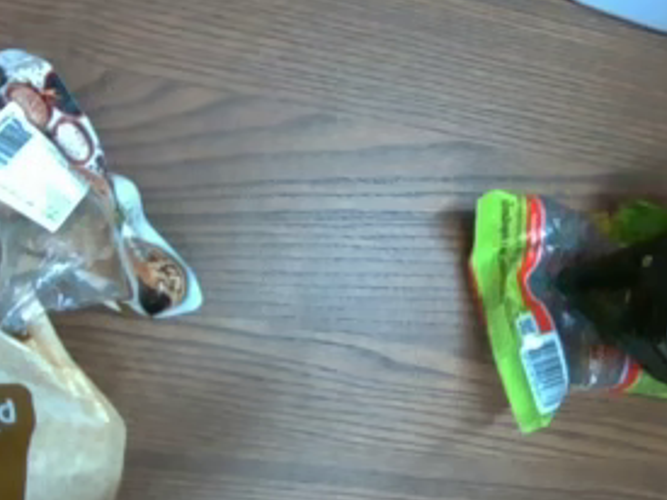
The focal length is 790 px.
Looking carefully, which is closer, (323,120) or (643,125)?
(323,120)

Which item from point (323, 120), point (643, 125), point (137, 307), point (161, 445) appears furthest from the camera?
point (643, 125)

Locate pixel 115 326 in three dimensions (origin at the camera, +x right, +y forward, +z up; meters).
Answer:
(-0.110, 0.416, -0.040)

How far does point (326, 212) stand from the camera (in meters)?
0.438

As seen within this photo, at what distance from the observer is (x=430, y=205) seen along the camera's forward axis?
17.63 inches

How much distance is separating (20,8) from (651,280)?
0.340 metres

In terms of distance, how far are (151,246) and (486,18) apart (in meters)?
0.234

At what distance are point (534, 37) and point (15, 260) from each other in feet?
1.011

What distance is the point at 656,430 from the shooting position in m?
0.457

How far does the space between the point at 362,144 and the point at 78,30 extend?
0.157 metres

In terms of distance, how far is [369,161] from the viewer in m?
0.444

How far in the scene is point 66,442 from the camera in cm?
37.7

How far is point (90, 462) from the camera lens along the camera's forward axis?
382mm

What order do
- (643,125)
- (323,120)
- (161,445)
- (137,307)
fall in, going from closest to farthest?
(137,307)
(161,445)
(323,120)
(643,125)

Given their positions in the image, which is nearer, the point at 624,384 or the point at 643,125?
the point at 624,384

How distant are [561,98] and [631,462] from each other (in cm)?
22.3

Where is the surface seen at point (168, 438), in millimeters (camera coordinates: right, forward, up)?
(-85, 415, -98)

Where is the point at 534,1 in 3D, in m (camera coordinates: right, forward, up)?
(0.121, 0.468, 0.148)

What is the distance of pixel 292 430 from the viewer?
1.395 ft

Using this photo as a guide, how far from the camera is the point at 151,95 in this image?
1.409 feet

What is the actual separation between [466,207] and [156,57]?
7.32 inches

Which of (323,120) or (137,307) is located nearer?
(137,307)

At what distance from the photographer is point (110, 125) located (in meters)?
0.425
